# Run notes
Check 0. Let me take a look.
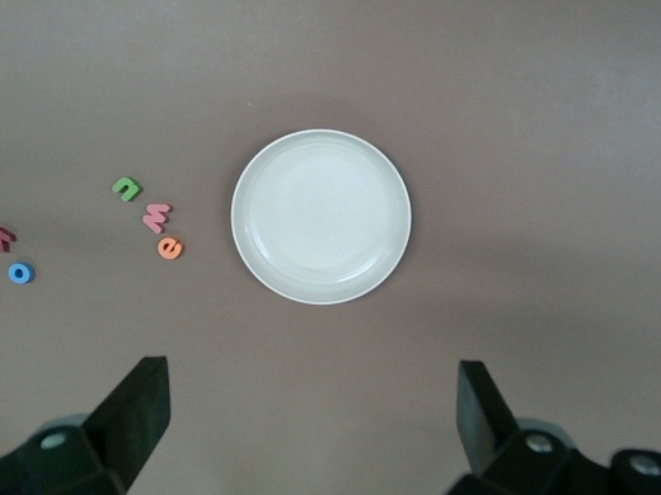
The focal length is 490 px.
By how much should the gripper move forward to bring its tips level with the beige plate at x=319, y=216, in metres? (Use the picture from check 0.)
0.402 m.
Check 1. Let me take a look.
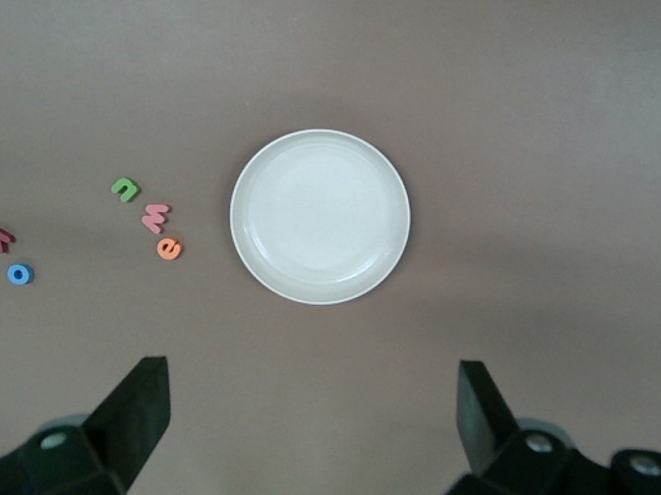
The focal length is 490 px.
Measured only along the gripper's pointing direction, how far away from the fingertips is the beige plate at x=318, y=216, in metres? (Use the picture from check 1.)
0.402 m.
